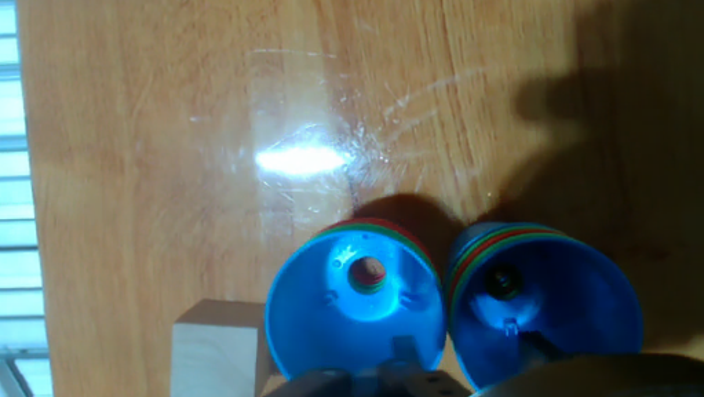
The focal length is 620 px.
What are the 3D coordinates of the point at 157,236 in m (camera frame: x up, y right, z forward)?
(-0.024, -0.125, 0.403)

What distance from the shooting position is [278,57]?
38.7 centimetres

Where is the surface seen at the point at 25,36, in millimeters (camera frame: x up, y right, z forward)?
(101, -205, 397)

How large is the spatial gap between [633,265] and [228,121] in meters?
0.269

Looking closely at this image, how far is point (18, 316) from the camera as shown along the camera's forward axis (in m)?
0.417

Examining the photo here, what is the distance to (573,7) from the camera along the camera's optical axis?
1.227 ft

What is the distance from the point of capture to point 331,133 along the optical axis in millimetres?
390

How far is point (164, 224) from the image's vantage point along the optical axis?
402 millimetres

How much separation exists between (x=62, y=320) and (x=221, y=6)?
8.97 inches

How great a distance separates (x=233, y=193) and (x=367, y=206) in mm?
85

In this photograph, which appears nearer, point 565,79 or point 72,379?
point 565,79

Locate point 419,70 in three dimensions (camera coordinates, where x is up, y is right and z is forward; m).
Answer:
(0.078, 0.042, 0.383)

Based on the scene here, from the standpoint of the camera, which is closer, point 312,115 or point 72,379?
point 312,115

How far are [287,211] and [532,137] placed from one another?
160 mm

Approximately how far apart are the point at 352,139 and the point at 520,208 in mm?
114

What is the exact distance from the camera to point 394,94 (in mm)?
385

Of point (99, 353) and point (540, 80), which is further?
point (99, 353)

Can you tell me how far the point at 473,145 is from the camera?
0.385 meters

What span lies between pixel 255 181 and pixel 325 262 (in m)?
0.086

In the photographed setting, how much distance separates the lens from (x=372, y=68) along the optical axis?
38.4 cm

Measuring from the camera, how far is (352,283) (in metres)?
0.358
